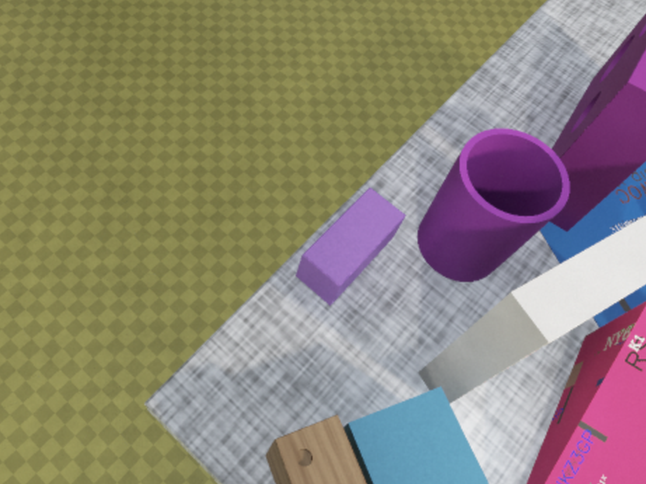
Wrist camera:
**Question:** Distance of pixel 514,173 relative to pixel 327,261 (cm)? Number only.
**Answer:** 15.4

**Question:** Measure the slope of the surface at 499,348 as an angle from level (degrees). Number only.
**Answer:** 90

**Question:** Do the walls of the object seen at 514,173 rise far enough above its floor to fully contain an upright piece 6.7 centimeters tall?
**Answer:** Yes

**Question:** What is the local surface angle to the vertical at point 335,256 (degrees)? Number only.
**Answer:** 90

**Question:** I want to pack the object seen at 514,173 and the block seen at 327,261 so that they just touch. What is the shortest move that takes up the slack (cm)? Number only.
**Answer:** 1.9

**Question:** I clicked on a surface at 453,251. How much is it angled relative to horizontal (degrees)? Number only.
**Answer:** 88

